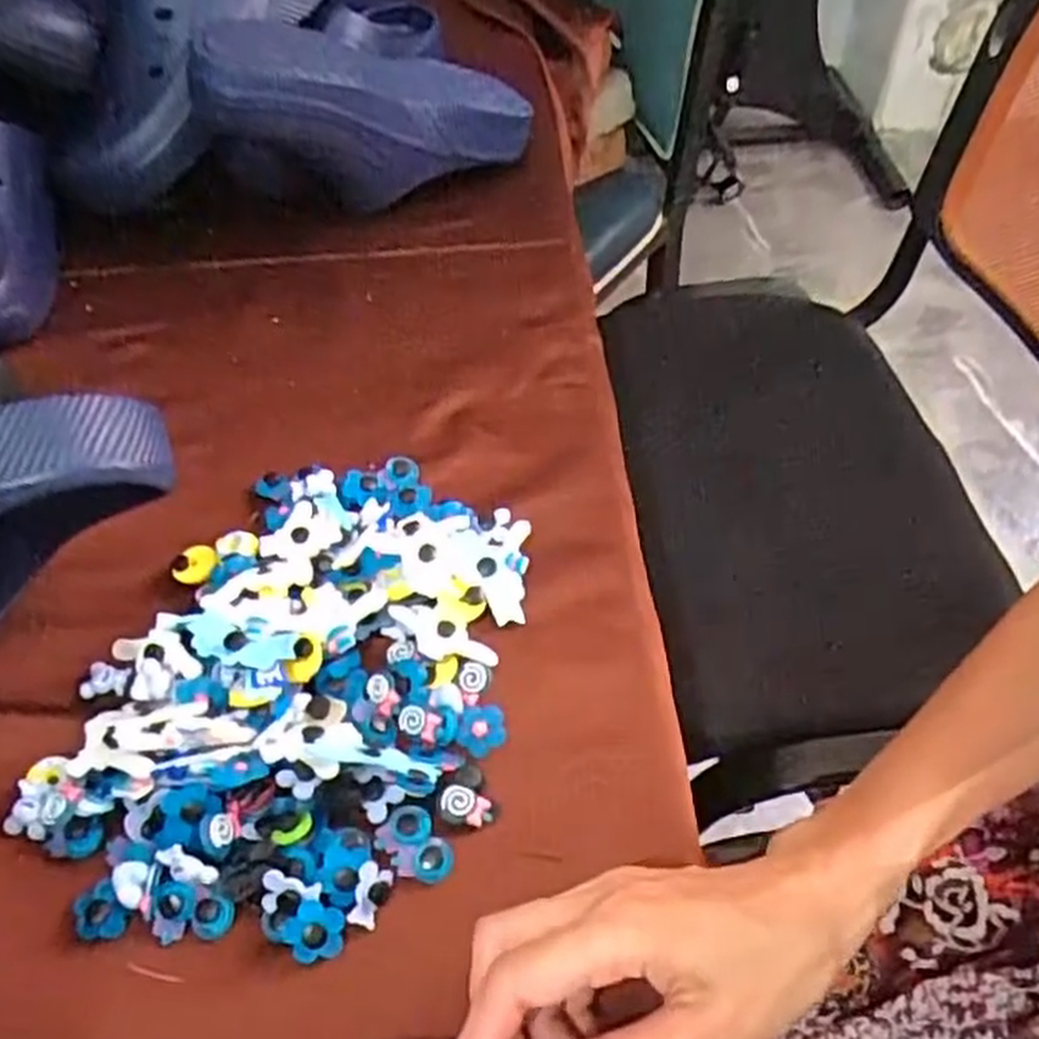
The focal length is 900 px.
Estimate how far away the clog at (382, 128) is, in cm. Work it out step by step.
Opposite edges: (191, 79), (523, 157)
Physical size ≈ 25.4 cm
Size in pixels = √((523 − 191)² + (157 − 79)²) = 341 px
Distance = focal length × physical size ÷ size in pixels = 900 × 25.4 ÷ 341 = 67.0 cm
